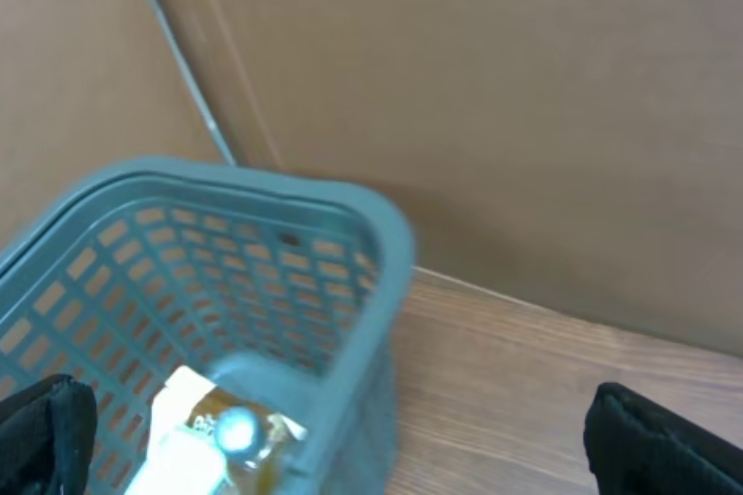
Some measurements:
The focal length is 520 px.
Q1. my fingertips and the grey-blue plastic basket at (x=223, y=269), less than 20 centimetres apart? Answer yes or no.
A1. no

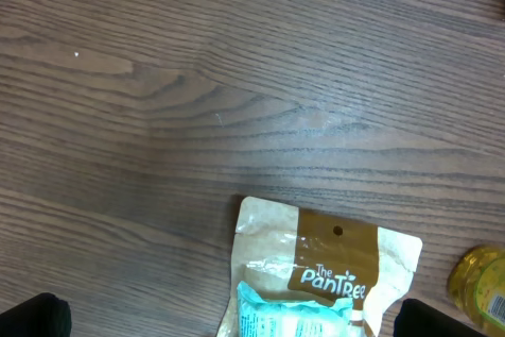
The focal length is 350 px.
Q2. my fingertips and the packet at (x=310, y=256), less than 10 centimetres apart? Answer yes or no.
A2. no

